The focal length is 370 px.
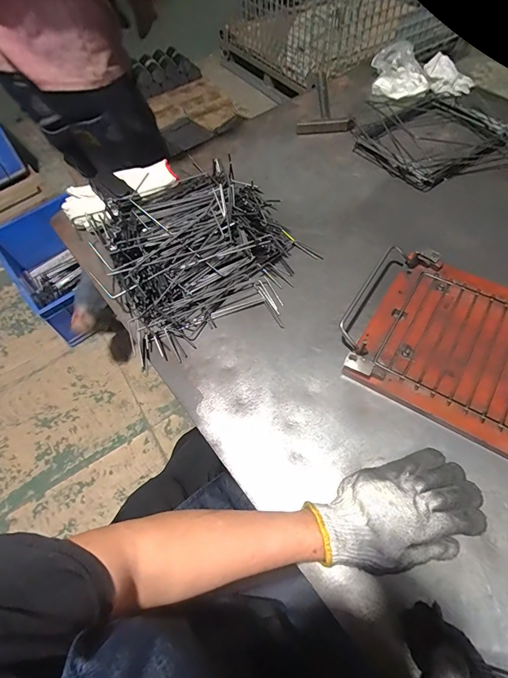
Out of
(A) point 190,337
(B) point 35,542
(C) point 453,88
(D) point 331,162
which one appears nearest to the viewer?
(B) point 35,542

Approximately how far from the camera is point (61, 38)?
0.554 metres

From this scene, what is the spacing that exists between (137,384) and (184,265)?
85.0cm

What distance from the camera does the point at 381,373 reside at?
480 millimetres

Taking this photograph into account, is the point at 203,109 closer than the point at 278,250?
No

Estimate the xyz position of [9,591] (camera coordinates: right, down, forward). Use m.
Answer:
(-0.143, 0.147, 0.214)

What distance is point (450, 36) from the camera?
2.018 m

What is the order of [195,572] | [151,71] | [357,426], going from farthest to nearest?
[151,71] → [357,426] → [195,572]

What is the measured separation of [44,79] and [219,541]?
762 mm

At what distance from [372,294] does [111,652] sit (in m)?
0.503

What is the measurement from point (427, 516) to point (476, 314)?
11.45 inches

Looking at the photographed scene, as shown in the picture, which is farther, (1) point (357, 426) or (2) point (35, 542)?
(1) point (357, 426)

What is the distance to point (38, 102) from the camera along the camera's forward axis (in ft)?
2.198

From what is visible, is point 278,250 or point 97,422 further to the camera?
point 97,422

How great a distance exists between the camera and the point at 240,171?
2.354ft

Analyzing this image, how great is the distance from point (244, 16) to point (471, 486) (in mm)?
2589

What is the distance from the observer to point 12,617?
203 millimetres

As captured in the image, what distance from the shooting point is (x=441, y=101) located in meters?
0.779

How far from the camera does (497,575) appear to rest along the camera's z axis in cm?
37.7

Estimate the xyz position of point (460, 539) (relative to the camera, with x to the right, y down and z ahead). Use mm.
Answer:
(221, 215, 393)

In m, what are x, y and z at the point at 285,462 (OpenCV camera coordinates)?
(0.039, 0.152, 0.454)

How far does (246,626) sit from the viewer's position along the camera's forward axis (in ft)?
1.335

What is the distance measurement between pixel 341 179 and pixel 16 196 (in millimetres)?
1790
